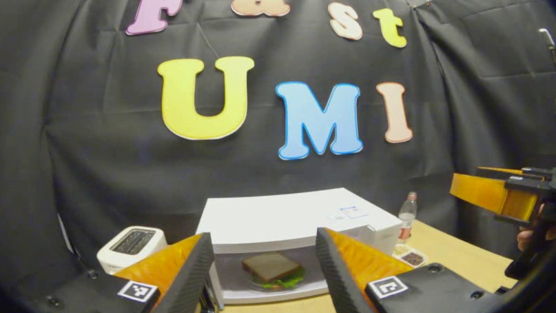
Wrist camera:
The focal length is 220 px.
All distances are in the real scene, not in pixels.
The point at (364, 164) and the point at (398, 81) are 51 centimeters apart.
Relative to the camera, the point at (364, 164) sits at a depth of 88 centimeters.
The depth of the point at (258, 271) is 51 centimeters.
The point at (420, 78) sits 95 centimeters from the camera.
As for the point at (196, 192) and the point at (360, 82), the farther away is the point at (360, 82).
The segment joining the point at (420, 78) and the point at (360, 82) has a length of 45 centimeters.
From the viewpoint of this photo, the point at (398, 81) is 92 centimeters away.
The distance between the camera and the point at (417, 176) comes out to 94 centimeters.
